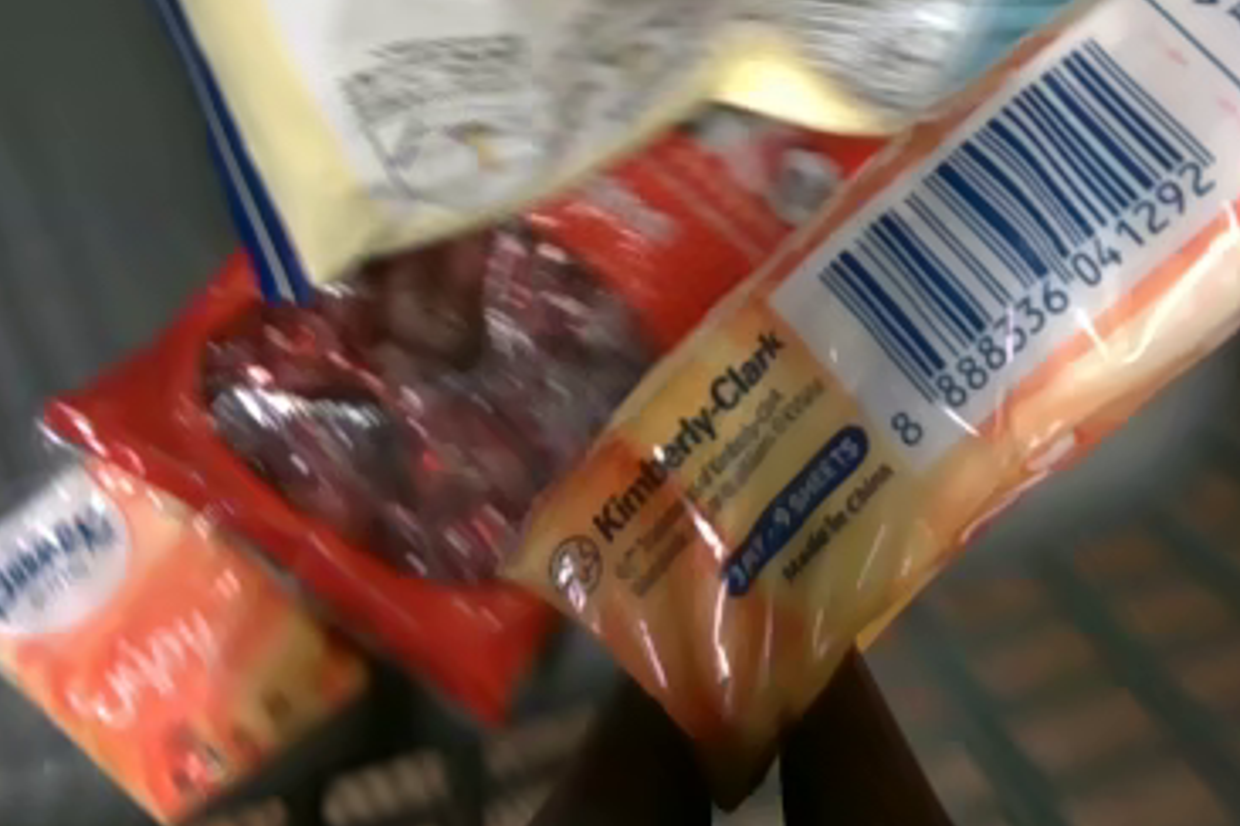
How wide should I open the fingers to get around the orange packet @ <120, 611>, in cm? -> 5.0
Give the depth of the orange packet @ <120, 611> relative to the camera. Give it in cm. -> 21.7
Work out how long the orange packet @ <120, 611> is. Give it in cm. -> 7.2
